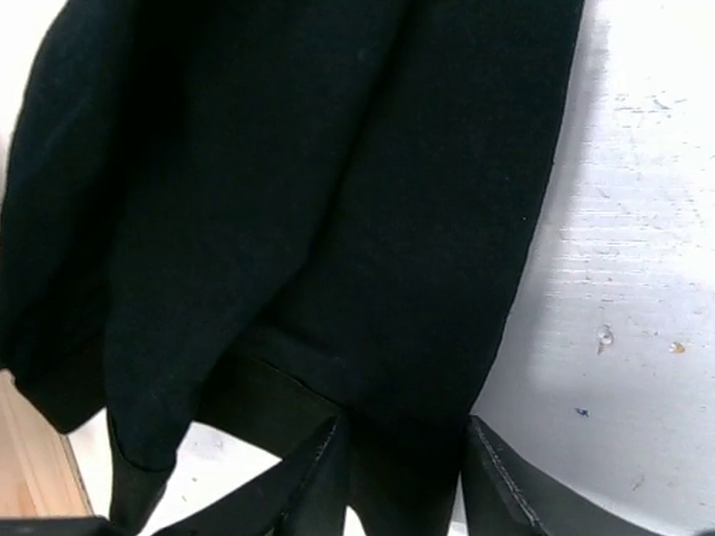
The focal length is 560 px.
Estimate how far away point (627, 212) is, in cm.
11.4
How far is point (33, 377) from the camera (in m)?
0.168
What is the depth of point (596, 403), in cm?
13.1
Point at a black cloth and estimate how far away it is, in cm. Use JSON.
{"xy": [286, 177], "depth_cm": 12.5}
